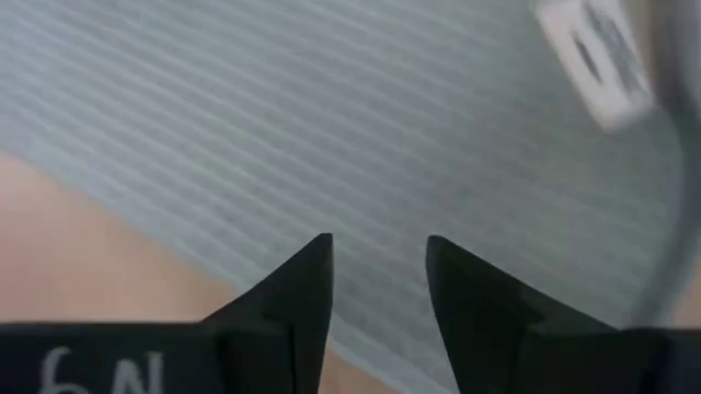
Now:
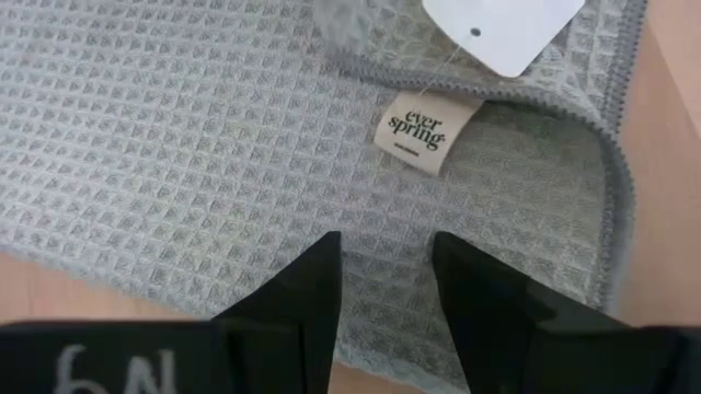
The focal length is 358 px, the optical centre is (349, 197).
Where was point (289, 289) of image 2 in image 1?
on the gripper
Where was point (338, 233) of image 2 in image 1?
on the gripper
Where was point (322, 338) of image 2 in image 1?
on the gripper
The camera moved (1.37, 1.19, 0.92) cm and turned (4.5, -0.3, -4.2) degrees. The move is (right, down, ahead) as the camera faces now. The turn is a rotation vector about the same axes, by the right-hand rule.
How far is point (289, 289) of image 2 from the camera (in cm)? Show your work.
Same point in image 1: it moves with the camera, so can't triangulate
Depth by eye ≈ 7.0 cm
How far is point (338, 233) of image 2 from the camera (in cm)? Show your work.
Same point in image 1: it moves with the camera, so can't triangulate
Depth by eye ≈ 10.5 cm
